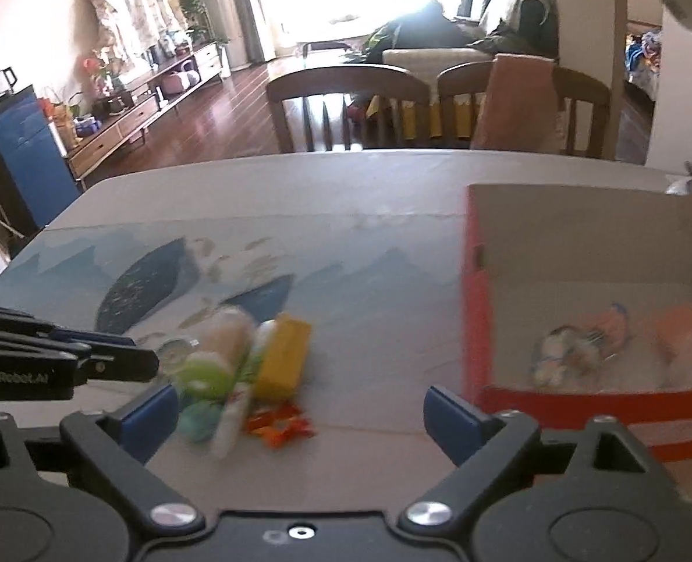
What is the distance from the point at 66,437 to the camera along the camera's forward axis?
7.0 centimetres

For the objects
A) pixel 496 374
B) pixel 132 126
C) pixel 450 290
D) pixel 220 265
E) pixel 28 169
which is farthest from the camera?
pixel 132 126

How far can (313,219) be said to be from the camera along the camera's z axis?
1.773 feet

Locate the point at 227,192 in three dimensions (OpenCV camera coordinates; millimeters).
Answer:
(-176, -133, 629)

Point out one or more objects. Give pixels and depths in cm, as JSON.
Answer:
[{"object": "white tube", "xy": [233, 409], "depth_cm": 31.9}, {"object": "small orange wrapper", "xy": [280, 426], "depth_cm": 31.1}, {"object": "red box", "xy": [584, 403], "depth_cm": 19.7}, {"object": "yellow block", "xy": [283, 357], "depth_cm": 33.8}]

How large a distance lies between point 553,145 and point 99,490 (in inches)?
44.94

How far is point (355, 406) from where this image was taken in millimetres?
335

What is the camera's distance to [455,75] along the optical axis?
933mm

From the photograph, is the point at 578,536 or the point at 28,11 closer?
the point at 578,536

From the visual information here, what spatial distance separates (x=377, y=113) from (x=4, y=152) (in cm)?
201.4

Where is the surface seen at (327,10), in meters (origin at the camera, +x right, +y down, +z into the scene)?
(-0.128, -2.957, 4.102)

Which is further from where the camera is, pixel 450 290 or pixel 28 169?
pixel 28 169

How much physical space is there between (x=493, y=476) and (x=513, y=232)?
0.341m

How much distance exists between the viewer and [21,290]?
52.5cm

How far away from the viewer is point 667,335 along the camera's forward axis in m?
0.304

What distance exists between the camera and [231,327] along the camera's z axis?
365 millimetres

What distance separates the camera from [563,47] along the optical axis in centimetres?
162.6

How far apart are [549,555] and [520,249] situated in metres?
0.372
